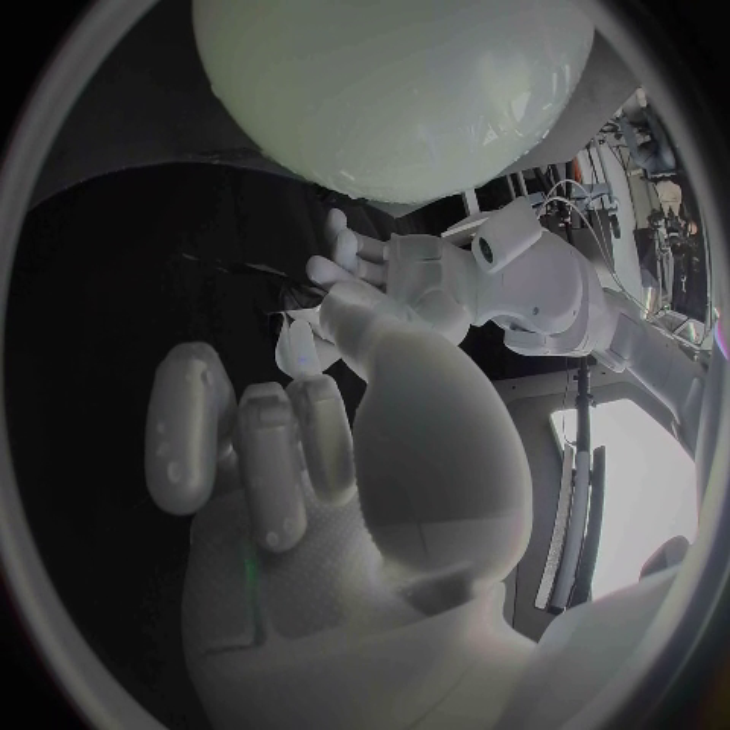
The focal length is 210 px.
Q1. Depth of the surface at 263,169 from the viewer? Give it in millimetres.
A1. ~215 millimetres

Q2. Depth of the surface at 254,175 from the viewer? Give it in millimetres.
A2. ~214 millimetres

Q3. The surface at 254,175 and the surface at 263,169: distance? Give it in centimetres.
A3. ~1.4 centimetres

